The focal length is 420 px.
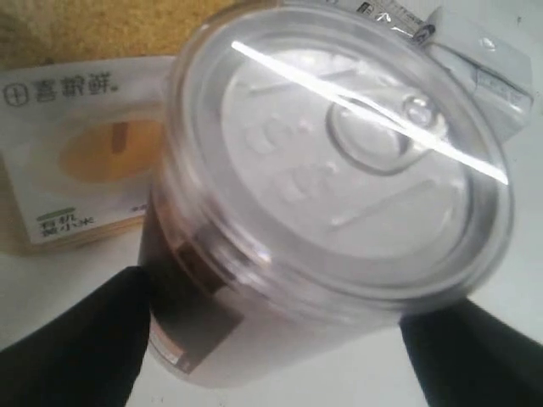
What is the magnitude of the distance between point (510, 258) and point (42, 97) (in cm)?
25.8

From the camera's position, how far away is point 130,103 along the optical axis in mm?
124

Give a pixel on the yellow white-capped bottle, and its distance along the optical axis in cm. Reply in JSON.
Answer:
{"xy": [77, 170], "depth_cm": 13.3}

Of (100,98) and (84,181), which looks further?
(84,181)

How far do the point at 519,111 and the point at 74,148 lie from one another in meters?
0.152

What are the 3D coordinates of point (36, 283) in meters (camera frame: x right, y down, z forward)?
(-0.091, 0.038, 0.163)

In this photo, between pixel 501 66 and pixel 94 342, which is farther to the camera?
pixel 501 66

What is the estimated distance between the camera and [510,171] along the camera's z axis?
0.967ft

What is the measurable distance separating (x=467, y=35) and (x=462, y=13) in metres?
0.267

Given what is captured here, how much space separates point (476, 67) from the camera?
156 millimetres

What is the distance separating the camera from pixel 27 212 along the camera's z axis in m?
0.135

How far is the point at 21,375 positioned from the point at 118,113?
0.077 metres

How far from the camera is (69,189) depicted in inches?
5.45

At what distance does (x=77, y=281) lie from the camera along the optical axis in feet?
0.552

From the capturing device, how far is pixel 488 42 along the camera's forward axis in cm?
16.6

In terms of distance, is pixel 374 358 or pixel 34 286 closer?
pixel 34 286

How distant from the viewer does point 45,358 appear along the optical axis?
0.073 meters

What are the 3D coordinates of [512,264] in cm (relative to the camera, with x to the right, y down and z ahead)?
(14.4, 4.8, 25.1)

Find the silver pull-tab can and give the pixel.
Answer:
(339, 170)
